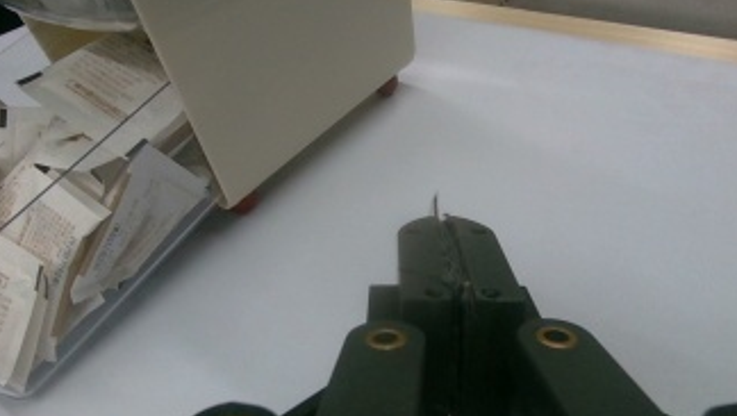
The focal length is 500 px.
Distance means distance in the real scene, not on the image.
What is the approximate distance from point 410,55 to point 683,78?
162 mm

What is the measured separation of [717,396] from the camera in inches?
6.10

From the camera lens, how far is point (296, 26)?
22.5 centimetres

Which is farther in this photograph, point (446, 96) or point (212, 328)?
point (446, 96)

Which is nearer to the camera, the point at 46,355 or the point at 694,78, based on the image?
the point at 46,355

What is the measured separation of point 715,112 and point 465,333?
0.259 m

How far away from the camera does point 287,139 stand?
24.6cm

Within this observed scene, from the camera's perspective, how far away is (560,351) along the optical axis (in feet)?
0.220

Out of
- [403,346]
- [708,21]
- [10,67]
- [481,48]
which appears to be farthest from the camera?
[708,21]

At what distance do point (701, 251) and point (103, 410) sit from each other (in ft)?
0.802

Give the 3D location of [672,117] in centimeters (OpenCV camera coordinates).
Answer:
(16.5, -5.0, 26.0)

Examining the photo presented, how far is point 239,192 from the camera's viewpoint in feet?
0.765

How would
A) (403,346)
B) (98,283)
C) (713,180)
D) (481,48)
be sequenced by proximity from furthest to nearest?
(481,48) > (713,180) > (98,283) > (403,346)

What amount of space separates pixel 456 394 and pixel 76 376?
0.180 metres

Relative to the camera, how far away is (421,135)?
0.920 feet

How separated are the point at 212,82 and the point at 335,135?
0.100 meters

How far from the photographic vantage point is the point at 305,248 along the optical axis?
23.1 cm

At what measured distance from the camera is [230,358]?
195 millimetres

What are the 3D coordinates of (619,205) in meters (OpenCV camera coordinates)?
(0.115, -0.001, 0.220)

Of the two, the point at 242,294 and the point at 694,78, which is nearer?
the point at 242,294

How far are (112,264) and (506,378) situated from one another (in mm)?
173

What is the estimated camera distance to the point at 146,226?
0.676 feet

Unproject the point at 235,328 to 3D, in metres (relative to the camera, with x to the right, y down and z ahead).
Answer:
(-0.054, 0.050, 0.205)
